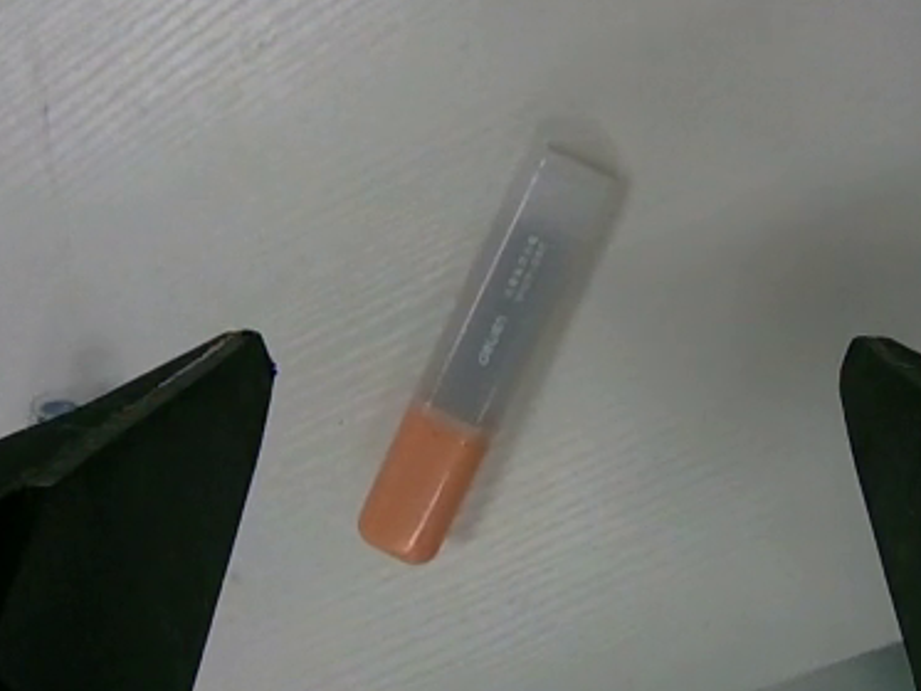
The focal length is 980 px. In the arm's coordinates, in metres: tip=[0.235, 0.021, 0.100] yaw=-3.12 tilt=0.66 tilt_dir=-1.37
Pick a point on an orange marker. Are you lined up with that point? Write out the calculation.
Orange marker: pixel (549, 225)
Spot straight below the gripper: (613, 219)
Offset right in the image ≈ -0.016 m
Offset up in the image ≈ -0.002 m
Image right, in the arm's axes = (cos(yaw), sin(yaw)) = (cos(-3.12), sin(-3.12)) = (-1.000, -0.022)
Image up, in the arm's axes = (-sin(yaw), cos(yaw)) = (0.022, -1.000)
Move = offset right × image right + offset up × image up = -0.016 × (-1.000, -0.022) + (-0.002) × (0.022, -1.000) = (0.016, 0.002) m
Goal = tip + move = (0.235, 0.021) + (0.016, 0.002) = (0.251, 0.023) m
Length of the move = √(0.016² + 0.002²) = 0.016 m
Lined up (within 0.02 m)? 0.016 < 0.02, so yes
